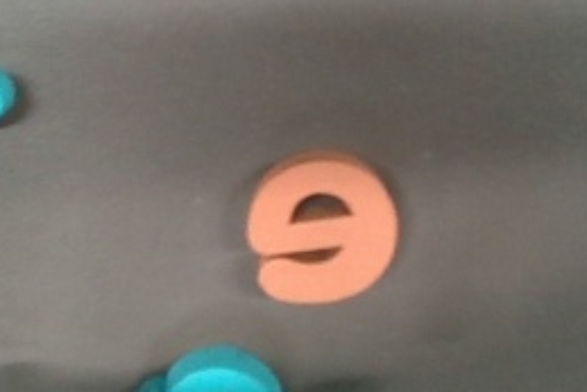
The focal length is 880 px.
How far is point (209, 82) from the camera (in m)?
0.151
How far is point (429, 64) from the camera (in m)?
0.151
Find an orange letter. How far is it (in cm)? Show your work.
Position in the image: (327, 259)
Edge pixels: (322, 152), (322, 302)
Apparent span = 302 - 152 = 150 px
Real span ≈ 2.6 cm
Distance from the camera = focal length * real span / apparent span = 880 * 2.6 / 150 = 15.3 cm
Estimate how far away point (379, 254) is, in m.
0.150
